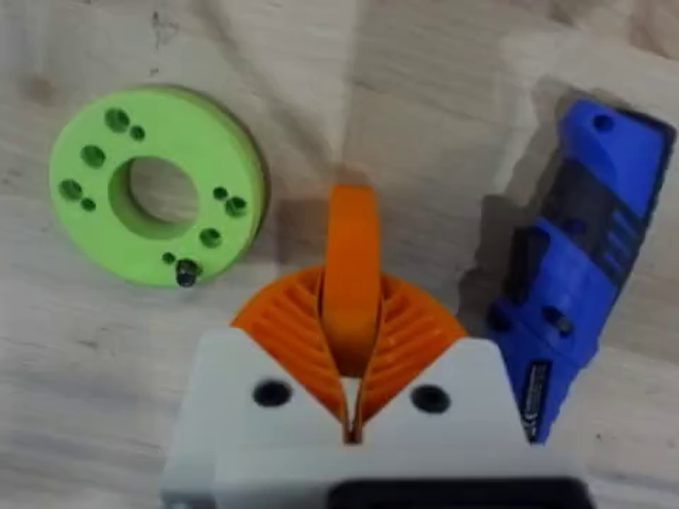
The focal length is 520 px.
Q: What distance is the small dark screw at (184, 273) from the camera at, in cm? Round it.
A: ~23 centimetres
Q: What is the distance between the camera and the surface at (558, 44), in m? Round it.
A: ~0.21 metres
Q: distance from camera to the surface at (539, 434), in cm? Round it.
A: ~26 centimetres
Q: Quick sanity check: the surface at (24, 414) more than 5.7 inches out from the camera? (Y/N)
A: Y
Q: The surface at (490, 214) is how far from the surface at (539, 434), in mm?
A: ~112 millimetres
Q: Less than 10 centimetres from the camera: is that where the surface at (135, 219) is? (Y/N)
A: N
